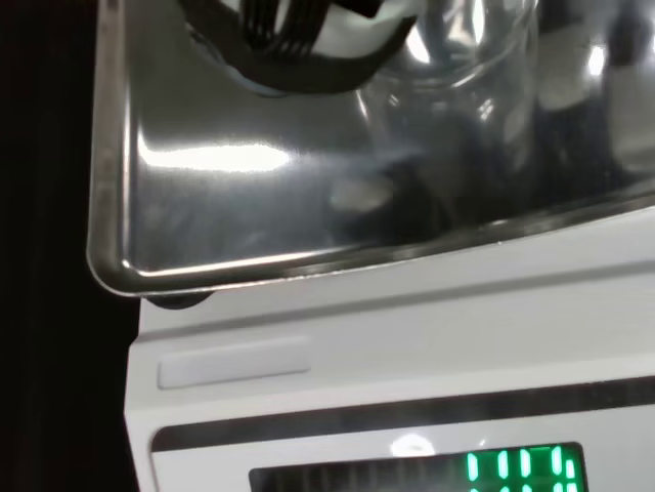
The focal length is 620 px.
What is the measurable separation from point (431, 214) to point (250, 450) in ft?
0.236

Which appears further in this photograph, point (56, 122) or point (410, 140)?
point (56, 122)

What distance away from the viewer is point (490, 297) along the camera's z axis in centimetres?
14.7

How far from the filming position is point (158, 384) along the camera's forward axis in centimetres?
16.1

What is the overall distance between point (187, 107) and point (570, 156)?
10.0 cm

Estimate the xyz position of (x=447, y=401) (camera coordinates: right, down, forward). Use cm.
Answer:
(2.7, 3.5, 14.3)

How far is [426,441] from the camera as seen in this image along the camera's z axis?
144mm

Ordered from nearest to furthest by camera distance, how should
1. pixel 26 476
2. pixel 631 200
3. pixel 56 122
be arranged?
1. pixel 631 200
2. pixel 26 476
3. pixel 56 122

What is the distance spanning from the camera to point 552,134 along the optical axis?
147 millimetres

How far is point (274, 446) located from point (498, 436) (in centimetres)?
5.2

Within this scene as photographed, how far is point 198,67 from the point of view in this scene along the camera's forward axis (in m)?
0.177

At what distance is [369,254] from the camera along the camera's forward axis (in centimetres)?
14.5

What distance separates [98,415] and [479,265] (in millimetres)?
145

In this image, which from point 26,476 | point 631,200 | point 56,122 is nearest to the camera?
point 631,200

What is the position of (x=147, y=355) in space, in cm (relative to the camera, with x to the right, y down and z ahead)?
(-4.8, 2.8, 16.5)

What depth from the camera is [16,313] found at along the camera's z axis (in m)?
0.243

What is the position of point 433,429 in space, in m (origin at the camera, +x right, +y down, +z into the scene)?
(0.023, 0.042, 0.143)

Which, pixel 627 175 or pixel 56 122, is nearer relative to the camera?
pixel 627 175

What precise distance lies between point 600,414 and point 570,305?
2.4cm

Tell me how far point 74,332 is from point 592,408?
18.0cm

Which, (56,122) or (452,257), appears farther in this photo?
(56,122)

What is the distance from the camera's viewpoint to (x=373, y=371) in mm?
148

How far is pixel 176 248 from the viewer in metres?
0.157
